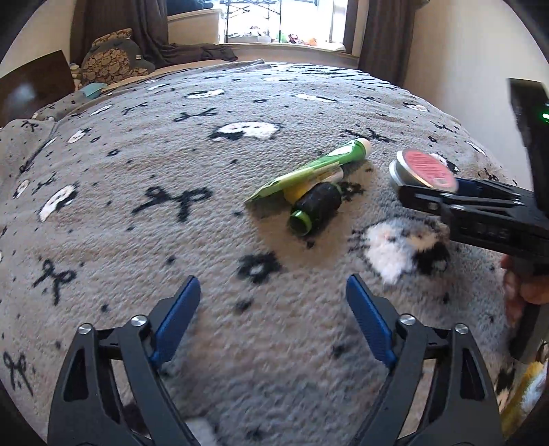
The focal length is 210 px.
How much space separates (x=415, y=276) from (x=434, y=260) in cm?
3.3

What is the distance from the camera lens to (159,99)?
411mm

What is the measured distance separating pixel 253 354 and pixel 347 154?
7.56 inches

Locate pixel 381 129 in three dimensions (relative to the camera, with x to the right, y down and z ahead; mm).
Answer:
(187, -160, 312)

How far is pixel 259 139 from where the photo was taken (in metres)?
0.25

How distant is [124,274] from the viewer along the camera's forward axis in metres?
0.12

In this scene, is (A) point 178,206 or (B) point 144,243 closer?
(B) point 144,243

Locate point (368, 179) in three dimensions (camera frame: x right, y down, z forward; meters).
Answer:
(0.100, -0.044, 0.208)

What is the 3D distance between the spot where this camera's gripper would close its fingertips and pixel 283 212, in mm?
60

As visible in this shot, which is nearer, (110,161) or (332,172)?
(332,172)

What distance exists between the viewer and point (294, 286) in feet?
0.42

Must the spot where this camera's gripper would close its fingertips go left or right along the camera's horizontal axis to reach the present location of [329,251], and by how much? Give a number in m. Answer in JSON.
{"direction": "right", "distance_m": 0.039}

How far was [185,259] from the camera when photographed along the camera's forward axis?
13.8cm

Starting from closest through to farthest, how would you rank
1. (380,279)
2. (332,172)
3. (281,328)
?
1. (281,328)
2. (380,279)
3. (332,172)

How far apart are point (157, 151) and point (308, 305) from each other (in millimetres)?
260

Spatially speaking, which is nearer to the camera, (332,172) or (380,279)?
(380,279)

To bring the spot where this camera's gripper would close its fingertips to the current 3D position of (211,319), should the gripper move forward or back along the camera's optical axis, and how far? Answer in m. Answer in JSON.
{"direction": "back", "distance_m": 0.020}

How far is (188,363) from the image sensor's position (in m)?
0.09

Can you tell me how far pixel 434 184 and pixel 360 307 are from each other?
116 mm

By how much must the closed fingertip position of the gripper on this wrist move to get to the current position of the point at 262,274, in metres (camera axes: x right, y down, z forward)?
(-0.008, 0.000, 0.003)

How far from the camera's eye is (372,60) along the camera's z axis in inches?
43.80

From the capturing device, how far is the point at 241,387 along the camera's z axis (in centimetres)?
8.5

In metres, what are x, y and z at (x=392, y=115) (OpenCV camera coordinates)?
(0.269, -0.241, 0.385)

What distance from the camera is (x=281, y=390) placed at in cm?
8.5

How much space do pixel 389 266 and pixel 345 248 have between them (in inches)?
1.48

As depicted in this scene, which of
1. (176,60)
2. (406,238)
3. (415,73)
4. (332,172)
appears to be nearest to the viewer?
(406,238)

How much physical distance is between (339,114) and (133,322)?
1.295 ft
